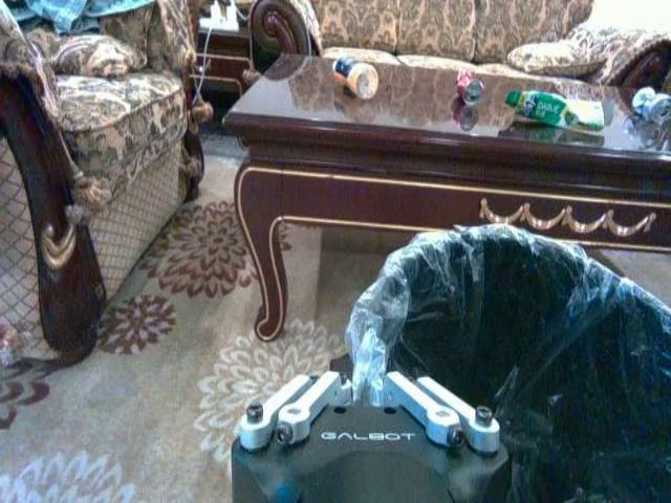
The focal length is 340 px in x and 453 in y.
- Hey, which is nearer the camera, the spot at column 234, row 230 or the spot at column 280, row 440?
- The spot at column 280, row 440.
- Estimate the camera's range to the spot at column 179, row 209.
- About 1.51 meters.
- Camera distance of the spot at column 307, row 266?
- About 1.30 meters.
- Judging from the image, how far is the spot at column 179, row 209 from the spot at column 234, row 230?
- About 0.29 meters.
